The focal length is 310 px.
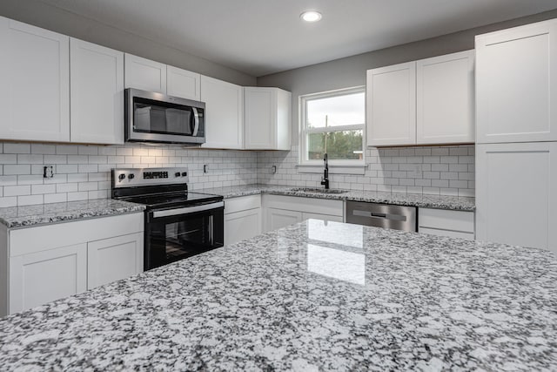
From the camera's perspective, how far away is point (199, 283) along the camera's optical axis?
2.65ft

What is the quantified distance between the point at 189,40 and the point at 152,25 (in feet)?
1.36

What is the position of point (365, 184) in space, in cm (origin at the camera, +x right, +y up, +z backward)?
(98, 2, -357)

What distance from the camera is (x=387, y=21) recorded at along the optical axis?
273cm

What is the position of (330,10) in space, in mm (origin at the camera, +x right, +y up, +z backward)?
(419, 1414, -2545)

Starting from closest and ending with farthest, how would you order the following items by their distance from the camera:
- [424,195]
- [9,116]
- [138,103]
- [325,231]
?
[325,231] → [9,116] → [138,103] → [424,195]

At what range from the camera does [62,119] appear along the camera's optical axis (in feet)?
7.41

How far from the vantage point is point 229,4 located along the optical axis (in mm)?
2430

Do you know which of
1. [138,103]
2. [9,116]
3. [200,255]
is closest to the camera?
[200,255]

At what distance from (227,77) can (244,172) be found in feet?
4.09

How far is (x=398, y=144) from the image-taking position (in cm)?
301

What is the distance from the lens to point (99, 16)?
2635 millimetres

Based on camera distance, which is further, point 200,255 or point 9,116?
point 9,116

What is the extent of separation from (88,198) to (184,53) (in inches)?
72.3

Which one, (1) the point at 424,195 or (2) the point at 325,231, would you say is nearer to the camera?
(2) the point at 325,231

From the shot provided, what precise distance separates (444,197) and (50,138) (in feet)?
10.9

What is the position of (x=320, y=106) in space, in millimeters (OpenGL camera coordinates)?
(537, 1007, -4004)

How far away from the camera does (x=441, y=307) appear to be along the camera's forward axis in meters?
0.67

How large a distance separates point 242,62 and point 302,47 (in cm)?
84

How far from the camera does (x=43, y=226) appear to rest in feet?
6.29

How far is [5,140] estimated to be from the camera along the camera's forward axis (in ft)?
6.97

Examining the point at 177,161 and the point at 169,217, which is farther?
the point at 177,161

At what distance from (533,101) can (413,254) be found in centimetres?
194
